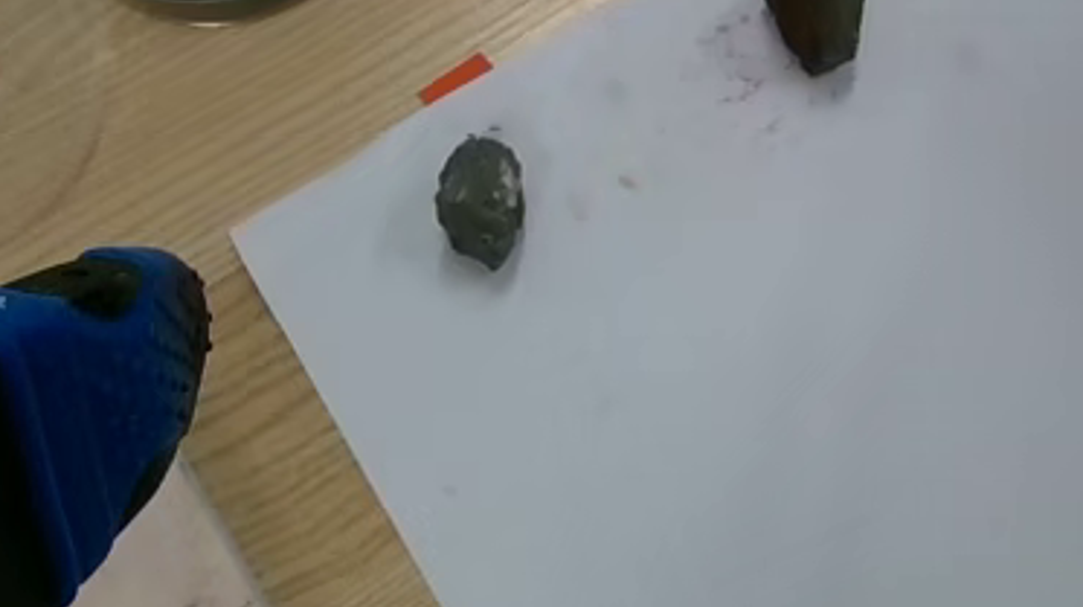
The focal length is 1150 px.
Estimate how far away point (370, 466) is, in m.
0.257
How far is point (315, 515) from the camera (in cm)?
25.5
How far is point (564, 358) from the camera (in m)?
0.262
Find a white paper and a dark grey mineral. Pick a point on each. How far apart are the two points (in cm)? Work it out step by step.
White paper: pixel (753, 480), depth: about 25.1 cm
Dark grey mineral: pixel (483, 181), depth: about 25.6 cm
Gap in the image plane: about 8.9 cm
Depth gap = 25.6 - 25.1 = 0.5 cm
Straight-line distance = sqrt(gap in the image plane^2 + depth gap^2) = sqrt(8.9^2 + 0.5^2) = 8.9 cm
